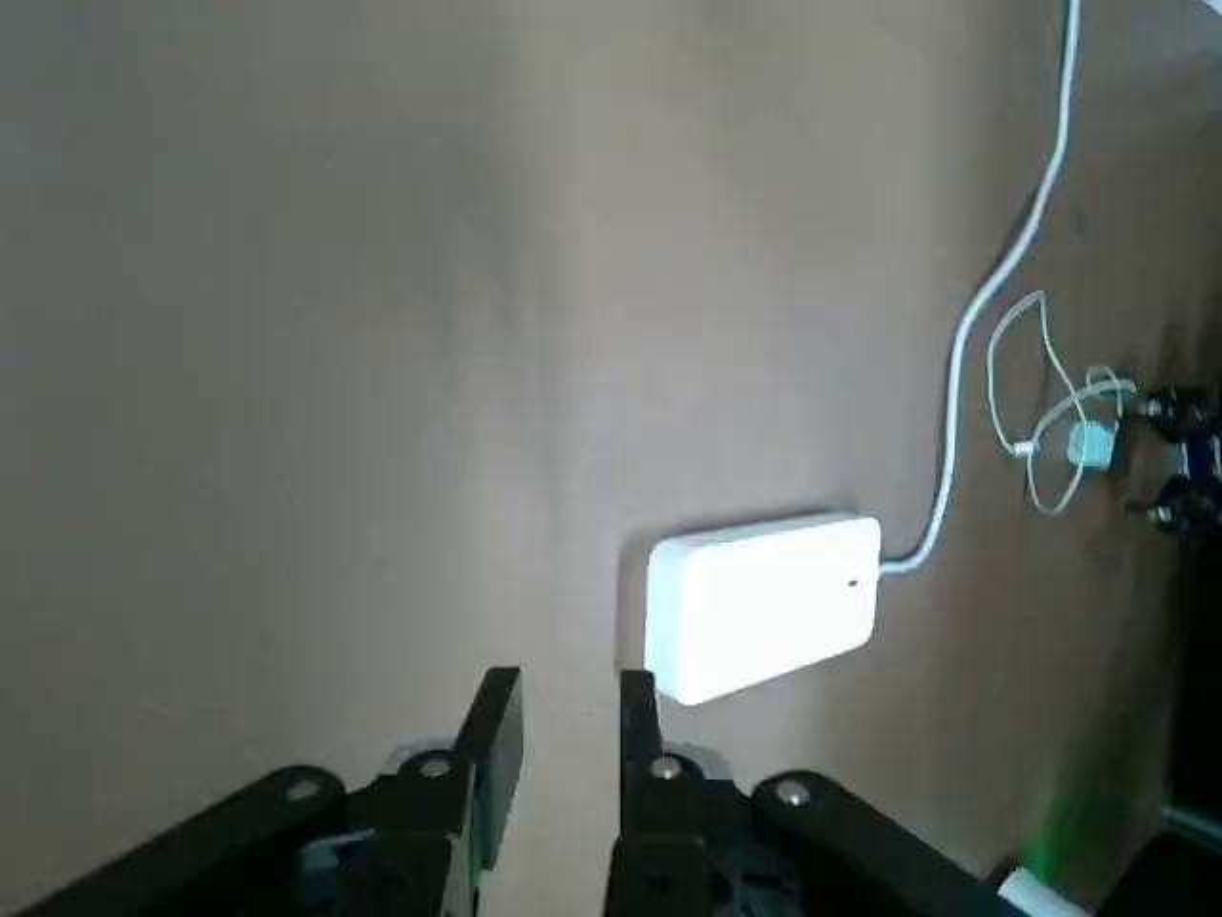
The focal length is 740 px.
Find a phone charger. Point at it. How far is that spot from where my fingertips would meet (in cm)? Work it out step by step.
Where the fingertips would meet: at (575, 709), depth ≈ 15.6 cm
Phone charger: at (749, 602), depth ≈ 41.9 cm
Forward = object depth − fingertip depth = 41.9 − 15.6 = 26.3 cm
Right of the fingertips ≈ 8.5 cm
Down from the fingertips ≈ 2.5 cm
Straight-line distance = √(forward² + right² + down²) = √(26.3² + 8.5² + 2.5²) = 27.8 cm
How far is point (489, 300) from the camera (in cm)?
32.0
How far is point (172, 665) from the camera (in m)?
0.26
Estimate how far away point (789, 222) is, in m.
0.44
